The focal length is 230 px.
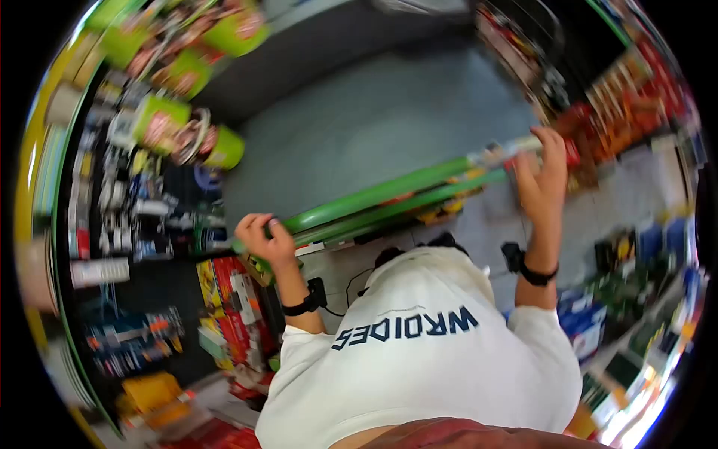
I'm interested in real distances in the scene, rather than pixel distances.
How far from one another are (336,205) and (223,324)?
1.346 meters

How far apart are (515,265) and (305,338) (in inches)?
16.69

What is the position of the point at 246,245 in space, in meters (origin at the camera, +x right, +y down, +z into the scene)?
(-0.217, 0.045, 0.388)

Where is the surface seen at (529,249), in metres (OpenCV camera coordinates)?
(0.284, 0.048, 0.318)

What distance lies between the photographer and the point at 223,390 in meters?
1.044

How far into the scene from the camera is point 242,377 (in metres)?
1.154

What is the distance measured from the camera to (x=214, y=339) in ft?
3.543

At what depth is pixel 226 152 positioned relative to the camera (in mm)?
407

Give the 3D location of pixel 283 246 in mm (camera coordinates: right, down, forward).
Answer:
(-147, 47, 405)

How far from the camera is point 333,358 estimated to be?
0.274m

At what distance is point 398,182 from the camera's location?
407 mm

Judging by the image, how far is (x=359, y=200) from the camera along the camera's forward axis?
0.417 metres

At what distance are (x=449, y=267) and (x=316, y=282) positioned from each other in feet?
0.978

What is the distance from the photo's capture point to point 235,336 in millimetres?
1183

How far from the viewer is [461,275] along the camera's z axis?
42.2 centimetres
